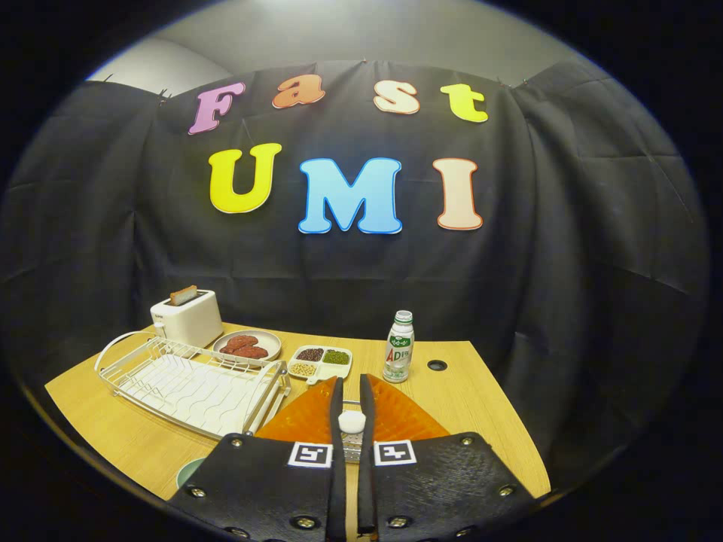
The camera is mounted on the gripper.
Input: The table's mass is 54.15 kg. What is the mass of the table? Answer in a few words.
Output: 54.15 kg
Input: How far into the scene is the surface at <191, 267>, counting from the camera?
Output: 0.817 m, roughly.
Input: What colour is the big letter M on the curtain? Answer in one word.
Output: Blue
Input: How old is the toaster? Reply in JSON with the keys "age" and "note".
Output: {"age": null, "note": "The toaster's age can't be told from the photo."}
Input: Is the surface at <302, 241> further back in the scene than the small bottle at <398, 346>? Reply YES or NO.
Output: YES.
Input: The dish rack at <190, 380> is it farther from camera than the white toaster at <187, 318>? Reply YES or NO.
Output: NO.
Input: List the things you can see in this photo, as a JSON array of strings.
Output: ["toaster", "slice of bread", "dish rack", "plate of reddish-brown food", "divided tray with small food items", "bottle", "wooden table", "dark curtain", "colourful letters", "gripper"]
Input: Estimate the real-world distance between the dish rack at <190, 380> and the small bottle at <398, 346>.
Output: I get 0.492 m.
